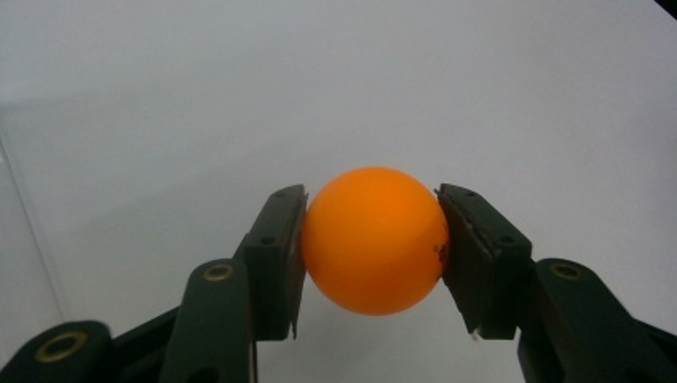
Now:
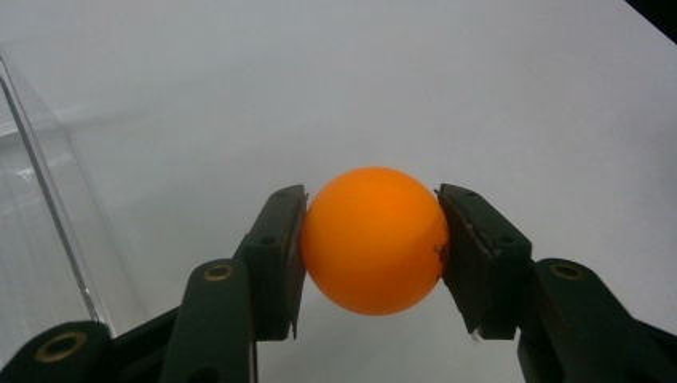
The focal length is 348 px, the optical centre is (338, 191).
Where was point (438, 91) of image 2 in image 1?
[438, 81]
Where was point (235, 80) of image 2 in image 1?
[206, 62]
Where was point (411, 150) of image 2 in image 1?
[405, 146]
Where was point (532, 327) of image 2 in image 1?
on the gripper
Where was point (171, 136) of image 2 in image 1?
[126, 124]
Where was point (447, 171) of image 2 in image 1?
[448, 171]
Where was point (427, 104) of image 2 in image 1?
[425, 95]
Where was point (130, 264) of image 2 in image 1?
[64, 274]
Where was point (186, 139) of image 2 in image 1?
[143, 128]
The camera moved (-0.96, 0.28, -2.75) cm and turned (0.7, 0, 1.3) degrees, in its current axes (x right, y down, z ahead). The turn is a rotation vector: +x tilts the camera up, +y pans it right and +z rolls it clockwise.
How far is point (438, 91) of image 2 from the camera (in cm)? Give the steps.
Match in image 1: (438, 81)
Lens distortion: small
Corrected for the turn = (438, 81) rotated by (-0.7, 0, -1.3) degrees = (435, 83)
Shift in y = 83 - 91 = -8 px, too small to triangulate
Depth ≈ 26.8 cm
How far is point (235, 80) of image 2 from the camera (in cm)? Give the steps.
Match in image 1: (206, 62)
Lens distortion: small
Corrected for the turn = (206, 62) rotated by (-0.7, 0, -1.3) degrees = (204, 70)
Shift in x = 204 - 235 = -31 px
Pixels from centre = 204 - 338 = -134 px
Depth = (focal length × move right - pixels from centre × move ahead) / shift = (348 × (-0.96) - (-134) × (-2.75)) / (-31) = (-334.08 - 368.5) / (-31) = -702.58 / (-31) = 22.7 cm
